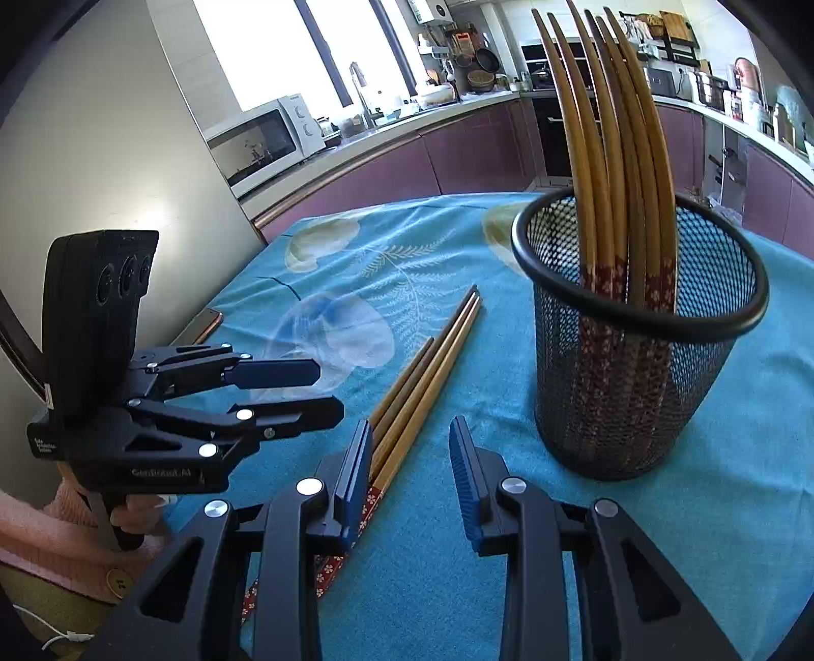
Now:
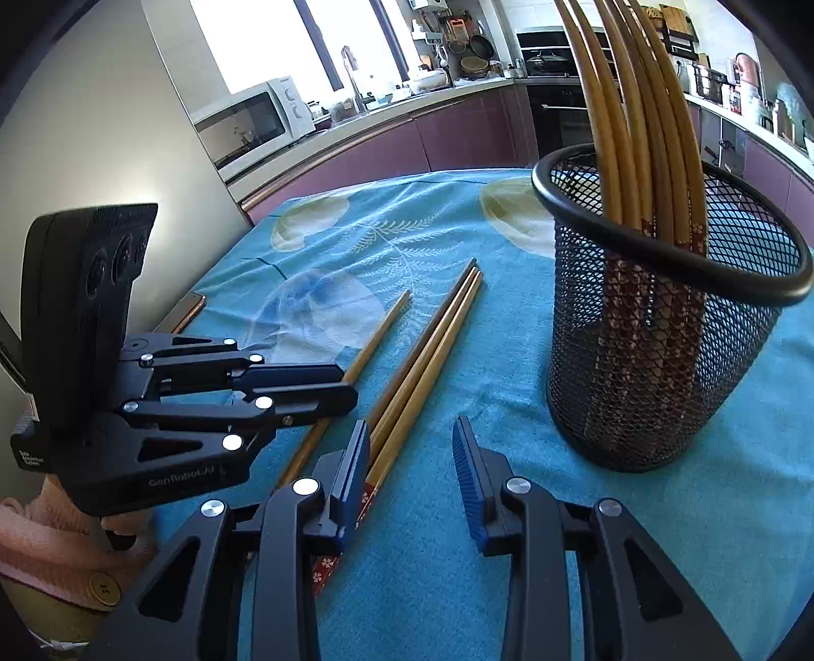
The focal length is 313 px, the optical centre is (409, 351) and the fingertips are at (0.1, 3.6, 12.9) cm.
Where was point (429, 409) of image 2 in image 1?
[430, 423]
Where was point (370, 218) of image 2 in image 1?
[379, 242]
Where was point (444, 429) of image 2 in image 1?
[444, 441]
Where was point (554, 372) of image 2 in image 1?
[540, 392]
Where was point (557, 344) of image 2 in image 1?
[541, 368]
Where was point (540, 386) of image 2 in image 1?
[529, 403]
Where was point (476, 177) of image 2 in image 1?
[479, 202]
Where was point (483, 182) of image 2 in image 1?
[485, 208]
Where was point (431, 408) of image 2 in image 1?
[432, 422]
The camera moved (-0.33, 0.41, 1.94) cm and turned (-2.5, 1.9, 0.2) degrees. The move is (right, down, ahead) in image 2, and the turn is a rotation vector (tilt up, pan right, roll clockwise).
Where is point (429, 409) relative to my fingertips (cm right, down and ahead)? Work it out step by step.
In image 1: (430, 423)
Lens distortion: small
With the camera's turn undone = (430, 423) rotated by (2.5, -1.9, -0.2) degrees = (420, 409)
Disparity in x = 420 - 429 = -9 px, too small to triangulate
Estimated depth ≈ 14.5 cm
Right of the camera = (x - centre x) × depth / focal length = (429 - 409) × 14.5 / 313 = 0.9 cm
Down from the camera = (y - centre y) × depth / focal length = (409 - 351) × 14.5 / 313 = 2.7 cm
From the fingertips = (right, down, depth) - fingertips = (0.9, 2.7, 14.5) - (0.1, 3.6, 12.9) = (0.8, -0.9, 1.6) cm
Is that point where the fingertips would close? no
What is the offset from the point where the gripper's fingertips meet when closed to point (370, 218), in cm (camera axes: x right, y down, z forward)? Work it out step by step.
In image 1: (379, 242)
Lens distortion: small
With the camera's turn undone = (379, 242) rotated by (2.5, -1.9, -0.2) degrees = (367, 226)
Disparity in y = 226 - 218 = 8 px, too small to triangulate
Estimated depth ≈ 29.3 cm
Right of the camera ≈ -3.9 cm
Down from the camera ≈ -13.4 cm
From the fingertips = (right, down, depth) - fingertips = (-3.9, -13.4, 29.3) - (0.1, 3.6, 12.9) = (-4.0, -17.0, 16.4) cm
Is that point where the fingertips would close? no
